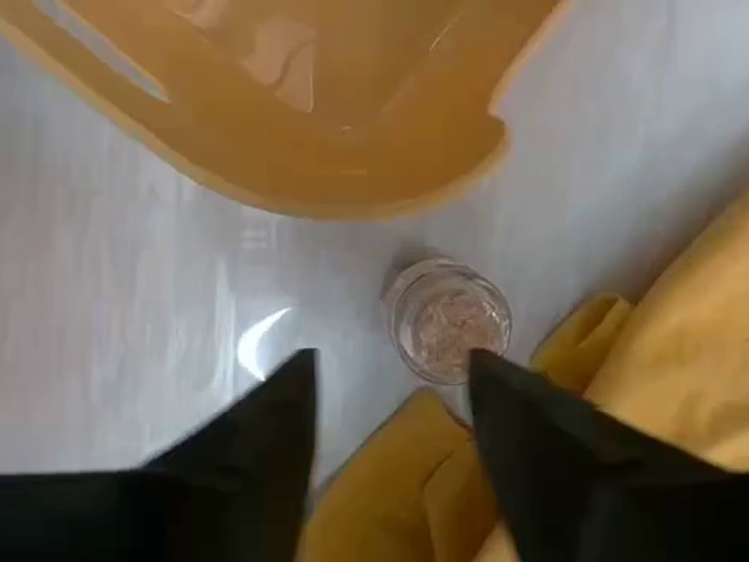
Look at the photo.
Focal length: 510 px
**Would the gripper still be short of the yellow cloth at <717, 375> after advancing 5 in in the direction it points?**
no

**Please state the horizontal and vertical adjustment that aligns the gripper's axis with the yellow cloth at <717, 375>. Report lengths in inches. Roughly is fine.**
right by 5 and down by 2

